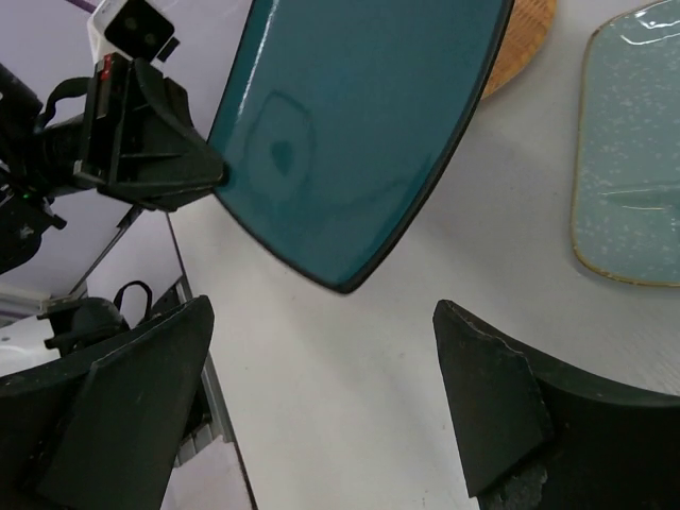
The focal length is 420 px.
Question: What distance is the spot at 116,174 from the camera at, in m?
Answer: I'd say 0.277 meters.

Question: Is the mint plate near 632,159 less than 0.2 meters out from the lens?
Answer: no

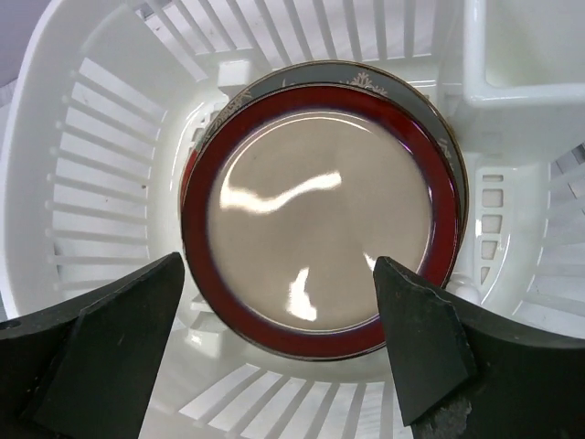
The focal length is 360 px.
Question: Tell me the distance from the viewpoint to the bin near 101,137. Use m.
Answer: Roughly 0.322 meters.

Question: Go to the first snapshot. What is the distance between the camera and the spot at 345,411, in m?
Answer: Approximately 0.372 meters.

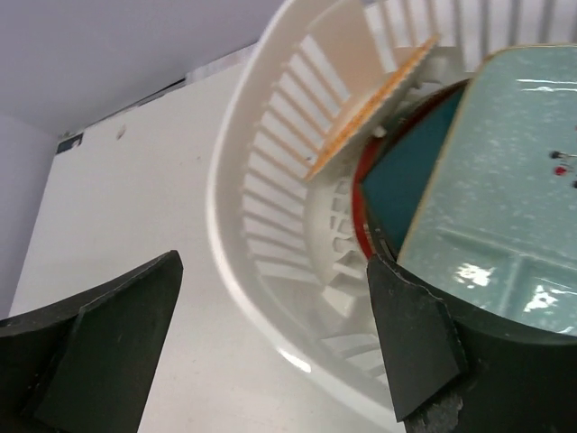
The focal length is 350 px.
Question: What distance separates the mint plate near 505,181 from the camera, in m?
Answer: The mint plate near 505,181 sits about 0.242 meters away.

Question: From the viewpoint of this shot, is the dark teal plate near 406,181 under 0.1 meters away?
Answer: no

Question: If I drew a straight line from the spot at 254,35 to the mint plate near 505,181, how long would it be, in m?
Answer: 0.505 meters

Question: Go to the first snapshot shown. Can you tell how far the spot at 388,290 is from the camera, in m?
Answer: Roughly 0.387 meters from the viewpoint.

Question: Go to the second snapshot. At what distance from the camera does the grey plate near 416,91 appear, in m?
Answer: Around 0.252 meters.

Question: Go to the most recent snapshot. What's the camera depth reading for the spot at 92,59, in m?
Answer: Approximately 0.657 meters.

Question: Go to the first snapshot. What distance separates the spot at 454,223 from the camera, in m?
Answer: Estimated at 0.369 meters.

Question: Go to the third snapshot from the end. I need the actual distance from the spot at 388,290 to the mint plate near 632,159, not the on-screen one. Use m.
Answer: Best guess: 0.215 meters.

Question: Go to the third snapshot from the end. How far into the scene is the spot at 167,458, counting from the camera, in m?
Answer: It's 0.112 meters away.

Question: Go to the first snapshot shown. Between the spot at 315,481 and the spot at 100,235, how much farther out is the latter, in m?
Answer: Something like 0.351 meters.

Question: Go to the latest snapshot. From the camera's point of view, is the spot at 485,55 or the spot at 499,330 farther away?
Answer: The more distant is the spot at 485,55.

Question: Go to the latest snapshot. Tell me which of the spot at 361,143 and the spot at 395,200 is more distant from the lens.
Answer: Probably the spot at 361,143.

